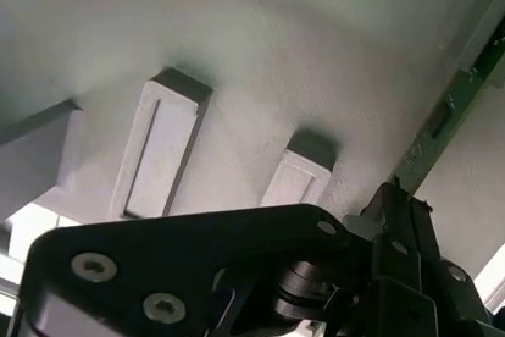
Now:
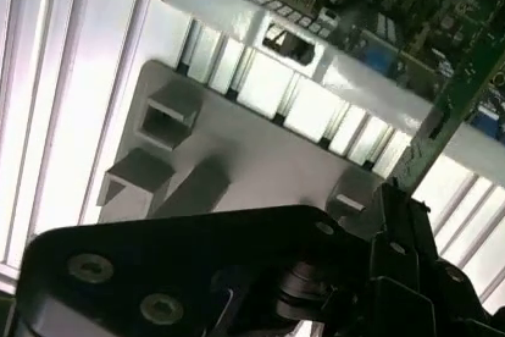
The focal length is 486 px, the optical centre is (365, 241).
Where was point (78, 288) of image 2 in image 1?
on the gripper
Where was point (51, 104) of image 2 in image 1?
out of view
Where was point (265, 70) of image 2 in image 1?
out of view
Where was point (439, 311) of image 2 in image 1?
on the gripper
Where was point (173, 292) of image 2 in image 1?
on the gripper
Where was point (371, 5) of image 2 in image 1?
out of view
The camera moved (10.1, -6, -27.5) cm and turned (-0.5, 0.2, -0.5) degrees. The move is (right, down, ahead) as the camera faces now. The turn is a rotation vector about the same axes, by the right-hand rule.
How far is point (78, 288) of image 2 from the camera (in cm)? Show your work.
Same point in image 1: it moves with the camera, so can't triangulate
Depth by eye ≈ 7.0 cm
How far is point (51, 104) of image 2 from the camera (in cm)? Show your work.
Same point in image 1: out of view, so can't triangulate
Depth by eye ≈ 37.7 cm
